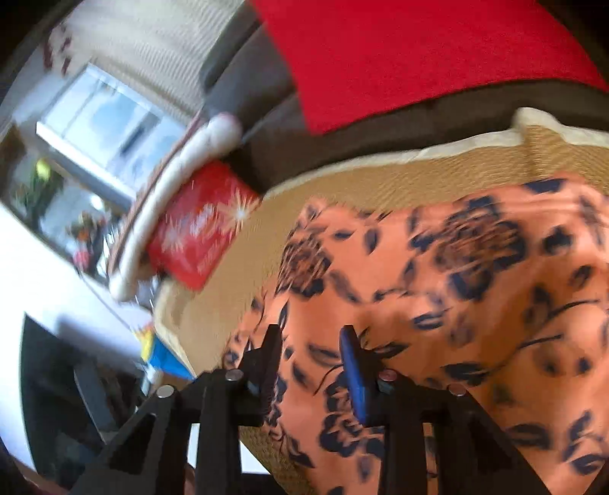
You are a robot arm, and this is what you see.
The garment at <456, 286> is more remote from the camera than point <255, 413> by 77 mm.
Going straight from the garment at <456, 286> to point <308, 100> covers 390 mm.
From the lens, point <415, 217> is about 202 mm away.
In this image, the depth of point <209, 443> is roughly 45 mm.
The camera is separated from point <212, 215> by 527 mm.
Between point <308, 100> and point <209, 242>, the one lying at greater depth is point <209, 242>.
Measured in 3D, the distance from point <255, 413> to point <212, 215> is 537 mm.
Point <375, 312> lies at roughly 183 mm from the camera.
